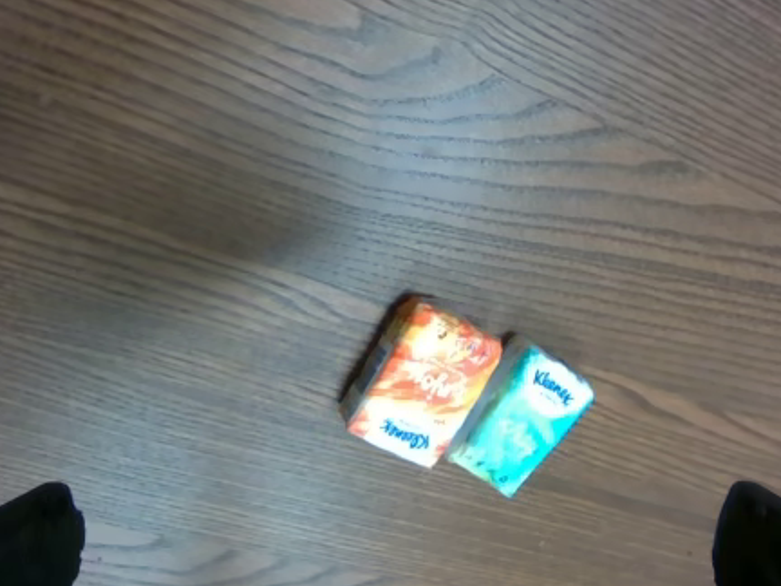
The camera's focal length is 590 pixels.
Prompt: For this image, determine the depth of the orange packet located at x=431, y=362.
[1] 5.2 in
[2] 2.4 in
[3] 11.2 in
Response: [3] 11.2 in

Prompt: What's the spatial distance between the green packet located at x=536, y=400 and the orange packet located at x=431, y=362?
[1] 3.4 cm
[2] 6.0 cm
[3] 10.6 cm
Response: [2] 6.0 cm

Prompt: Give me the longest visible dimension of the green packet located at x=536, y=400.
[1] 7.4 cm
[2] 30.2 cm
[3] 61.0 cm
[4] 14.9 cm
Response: [1] 7.4 cm

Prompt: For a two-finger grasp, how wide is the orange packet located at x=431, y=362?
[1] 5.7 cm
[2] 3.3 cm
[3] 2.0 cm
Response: [1] 5.7 cm

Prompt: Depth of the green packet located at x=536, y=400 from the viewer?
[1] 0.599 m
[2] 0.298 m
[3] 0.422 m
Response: [2] 0.298 m

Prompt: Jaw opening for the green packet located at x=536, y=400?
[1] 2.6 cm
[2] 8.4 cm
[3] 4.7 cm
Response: [3] 4.7 cm

